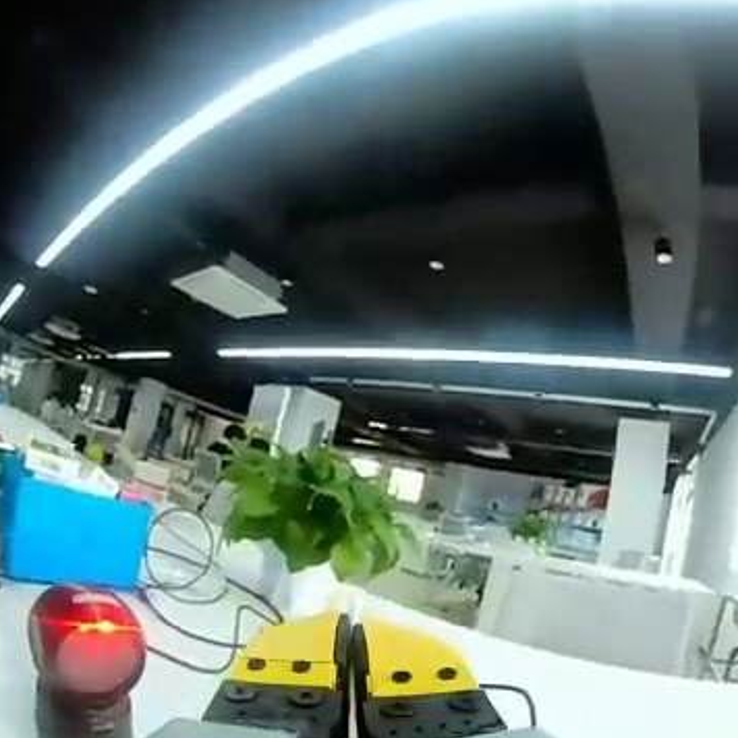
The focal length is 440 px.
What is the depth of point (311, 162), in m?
2.38
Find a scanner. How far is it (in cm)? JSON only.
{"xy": [88, 670], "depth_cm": 21.3}
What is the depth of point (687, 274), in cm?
219.5
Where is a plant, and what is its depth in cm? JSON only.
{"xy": [316, 513], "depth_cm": 70.2}
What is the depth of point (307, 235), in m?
3.11
